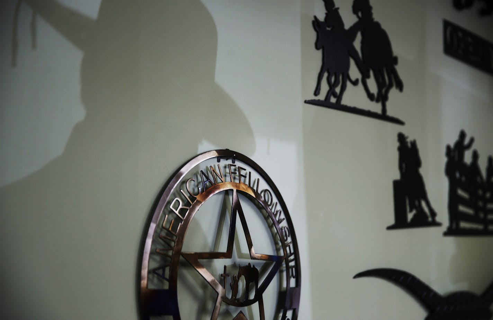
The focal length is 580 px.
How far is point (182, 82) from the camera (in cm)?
130.9
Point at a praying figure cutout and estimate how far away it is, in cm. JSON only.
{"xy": [410, 190], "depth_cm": 176.3}
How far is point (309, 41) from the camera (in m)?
1.537
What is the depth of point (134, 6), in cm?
126.1
